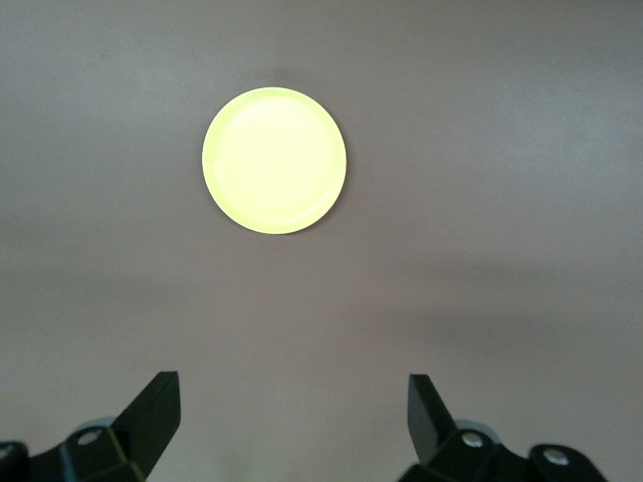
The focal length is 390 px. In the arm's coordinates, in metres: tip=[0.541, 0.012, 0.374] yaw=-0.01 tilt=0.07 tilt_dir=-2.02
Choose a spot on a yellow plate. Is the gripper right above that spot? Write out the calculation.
Yellow plate: pixel (274, 161)
Spot straight below the gripper: (321, 237)
Offset right in the image ≈ -0.059 m
Offset up in the image ≈ 0.103 m
Image right, in the arm's axes = (cos(yaw), sin(yaw)) = (cos(-0.01), sin(-0.01)) = (1.000, -0.010)
Image up, in the arm's axes = (-sin(yaw), cos(yaw)) = (0.010, 1.000)
Move = offset right · image right + offset up · image up = -0.059 · (1.000, -0.010) + 0.103 · (0.010, 1.000) = (-0.058, 0.104) m
Goal = tip + move = (0.541, 0.012) + (-0.058, 0.104) = (0.483, 0.116) m
Length of the move = √((-0.058)² + 0.104²) = 0.119 m
Lined up (within 0.02 m)? 0.119 ≥ 0.02, so no
